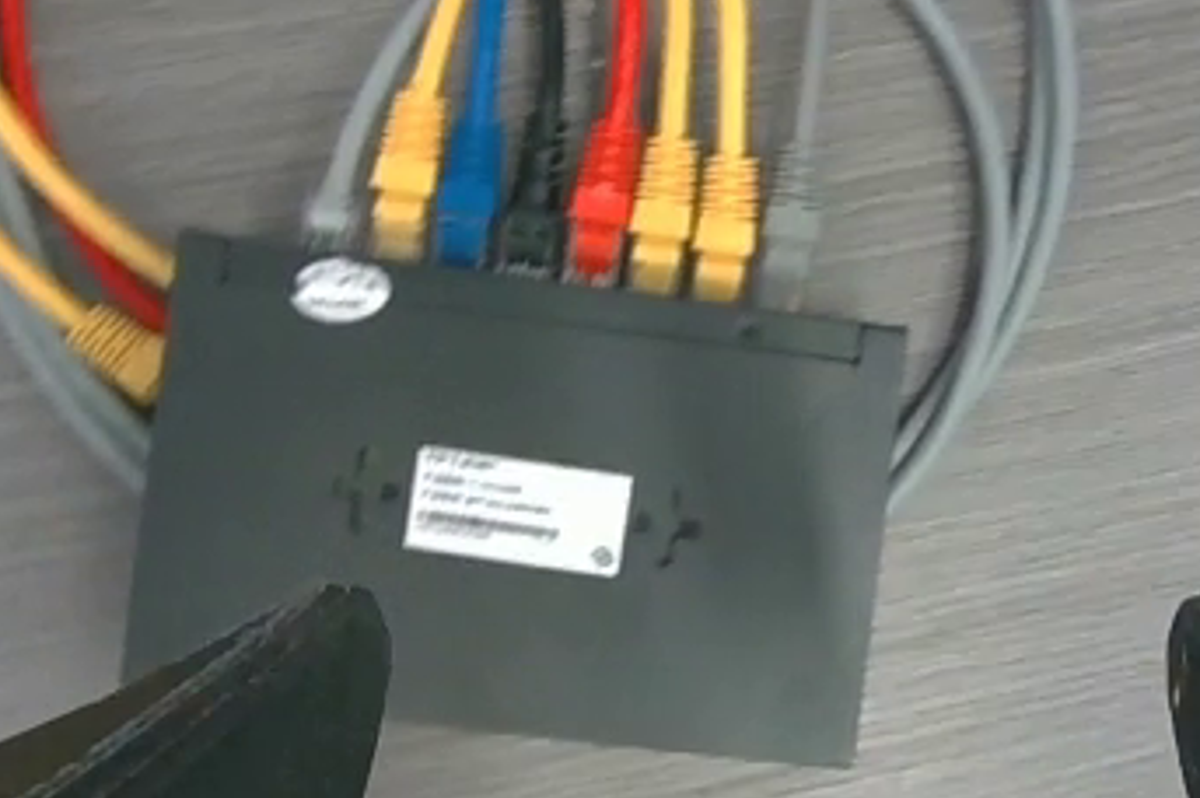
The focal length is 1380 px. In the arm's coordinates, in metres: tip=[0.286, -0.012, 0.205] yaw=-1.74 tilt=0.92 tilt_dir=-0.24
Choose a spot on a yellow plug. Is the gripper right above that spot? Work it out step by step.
Yellow plug: at (673, 162)
Where the gripper would land: (719, 557)
Error right in the image ≈ -0.010 m
Error up in the image ≈ 0.088 m
Image right, in the arm's axes = (cos(yaw), sin(yaw)) = (cos(-1.74), sin(-1.74)) = (-0.168, -0.986)
Image up, in the arm's axes = (-sin(yaw), cos(yaw)) = (0.986, -0.168)
Move = error right × image right + error up × image up = -0.010 × (-0.168, -0.986) + 0.088 × (0.986, -0.168) = (0.088, -0.005) m
Goal = tip + move = (0.286, -0.012) + (0.088, -0.005) = (0.374, -0.017) m
Distance to move = √(0.088² + (-0.005)²) = 0.088 m
Lined up (within 0.02 m)? 0.088 ≥ 0.02, so no
